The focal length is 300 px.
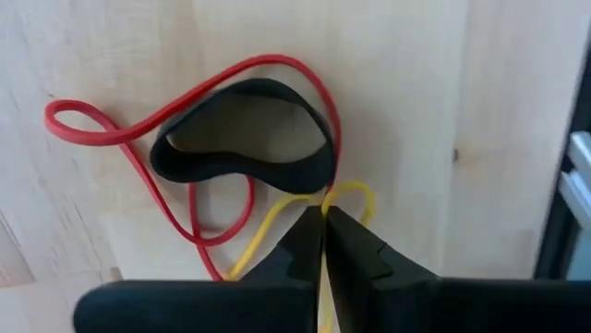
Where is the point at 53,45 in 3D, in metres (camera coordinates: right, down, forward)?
(-0.068, -0.034, 0.083)

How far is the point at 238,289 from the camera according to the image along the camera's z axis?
3.5 centimetres

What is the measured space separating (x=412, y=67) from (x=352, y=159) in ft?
0.125

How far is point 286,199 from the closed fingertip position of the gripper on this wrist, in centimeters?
1.6

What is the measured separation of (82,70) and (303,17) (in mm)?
67

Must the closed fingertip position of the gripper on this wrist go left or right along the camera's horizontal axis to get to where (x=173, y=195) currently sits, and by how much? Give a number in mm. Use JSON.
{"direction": "left", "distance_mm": 53}

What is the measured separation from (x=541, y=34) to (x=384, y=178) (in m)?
0.076

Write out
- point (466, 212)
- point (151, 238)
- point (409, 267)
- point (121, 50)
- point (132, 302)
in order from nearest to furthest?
1. point (132, 302)
2. point (409, 267)
3. point (121, 50)
4. point (151, 238)
5. point (466, 212)

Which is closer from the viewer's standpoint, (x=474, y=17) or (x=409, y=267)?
(x=409, y=267)

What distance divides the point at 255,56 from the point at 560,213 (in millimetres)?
152

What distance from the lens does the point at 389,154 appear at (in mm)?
113

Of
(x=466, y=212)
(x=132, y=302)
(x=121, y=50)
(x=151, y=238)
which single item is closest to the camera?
(x=132, y=302)

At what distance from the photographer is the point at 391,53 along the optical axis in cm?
10.0

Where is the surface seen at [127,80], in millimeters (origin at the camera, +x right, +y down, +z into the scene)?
(-51, -26, 89)

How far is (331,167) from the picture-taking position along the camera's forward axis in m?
0.096

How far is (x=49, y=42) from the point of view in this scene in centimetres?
8.2

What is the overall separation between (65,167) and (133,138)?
0.030 meters

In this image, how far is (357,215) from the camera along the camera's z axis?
4.74 inches

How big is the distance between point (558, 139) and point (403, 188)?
7.1 centimetres

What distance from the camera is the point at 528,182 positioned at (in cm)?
13.0

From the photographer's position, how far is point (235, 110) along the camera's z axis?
0.316ft

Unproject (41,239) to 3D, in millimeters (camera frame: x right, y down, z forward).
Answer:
(-88, 24, 101)

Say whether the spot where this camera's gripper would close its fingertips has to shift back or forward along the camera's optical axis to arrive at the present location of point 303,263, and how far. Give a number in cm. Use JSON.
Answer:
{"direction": "back", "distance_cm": 4.5}

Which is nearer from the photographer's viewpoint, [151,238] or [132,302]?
[132,302]

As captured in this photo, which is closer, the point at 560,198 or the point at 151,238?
the point at 151,238

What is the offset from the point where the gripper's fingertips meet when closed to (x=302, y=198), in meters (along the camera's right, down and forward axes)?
(-0.008, -0.008, 0.001)

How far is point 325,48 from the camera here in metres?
0.096
